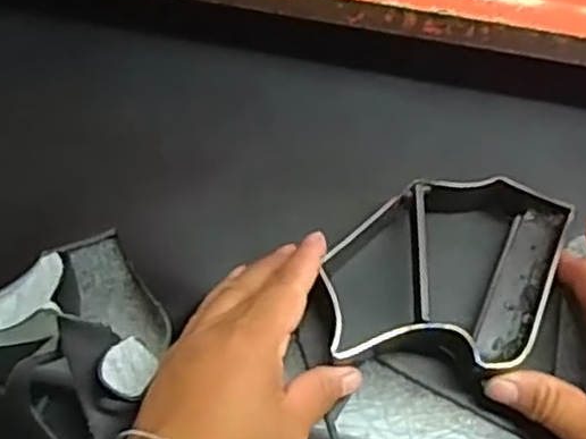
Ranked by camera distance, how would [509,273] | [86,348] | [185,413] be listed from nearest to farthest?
1. [185,413]
2. [86,348]
3. [509,273]

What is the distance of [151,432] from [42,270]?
0.423ft

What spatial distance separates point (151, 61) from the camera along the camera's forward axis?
482 mm

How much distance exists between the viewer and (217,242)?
1.434 ft

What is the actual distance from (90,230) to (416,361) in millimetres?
196

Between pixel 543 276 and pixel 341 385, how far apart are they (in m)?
0.124

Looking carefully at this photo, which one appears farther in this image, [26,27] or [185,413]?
[26,27]

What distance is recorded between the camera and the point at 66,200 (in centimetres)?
44.0

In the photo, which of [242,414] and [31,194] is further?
[31,194]

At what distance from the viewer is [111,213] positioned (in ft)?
1.433

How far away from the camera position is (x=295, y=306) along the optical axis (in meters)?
0.368

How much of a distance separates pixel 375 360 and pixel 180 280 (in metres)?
0.114

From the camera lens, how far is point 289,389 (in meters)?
0.369

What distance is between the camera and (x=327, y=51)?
1.706 feet

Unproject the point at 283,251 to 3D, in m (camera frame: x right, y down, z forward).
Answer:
(-0.005, 0.017, 0.417)

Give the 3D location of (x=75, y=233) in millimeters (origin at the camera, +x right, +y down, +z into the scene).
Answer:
(-123, 8, 431)

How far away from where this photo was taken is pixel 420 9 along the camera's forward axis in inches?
17.37

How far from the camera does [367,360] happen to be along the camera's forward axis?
0.415 m

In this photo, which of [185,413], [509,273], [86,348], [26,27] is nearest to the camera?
[185,413]

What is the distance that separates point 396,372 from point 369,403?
24mm

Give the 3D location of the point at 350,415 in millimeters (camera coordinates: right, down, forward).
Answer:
(30, 102, 400)

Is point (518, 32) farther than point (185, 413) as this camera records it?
Yes
